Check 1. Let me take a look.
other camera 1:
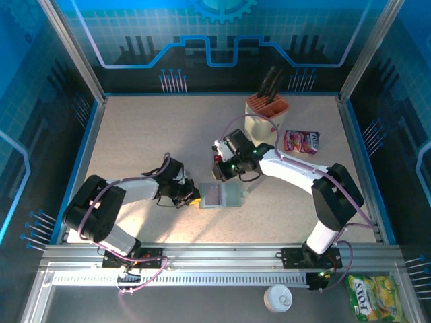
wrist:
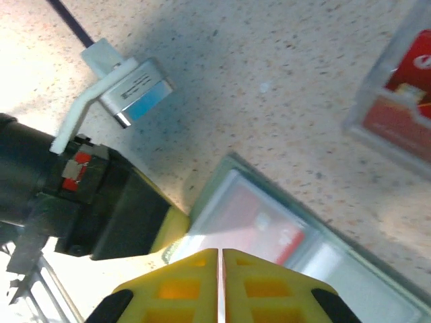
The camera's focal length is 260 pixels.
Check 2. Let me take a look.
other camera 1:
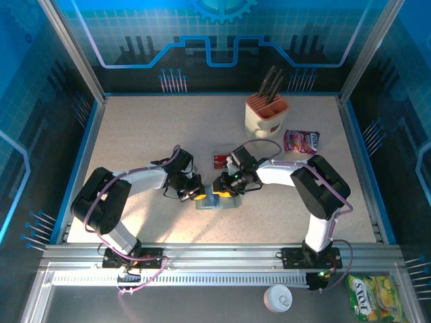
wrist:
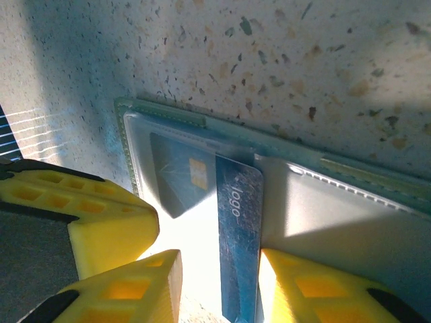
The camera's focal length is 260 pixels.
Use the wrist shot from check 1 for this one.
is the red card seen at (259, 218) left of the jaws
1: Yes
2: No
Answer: 2: No
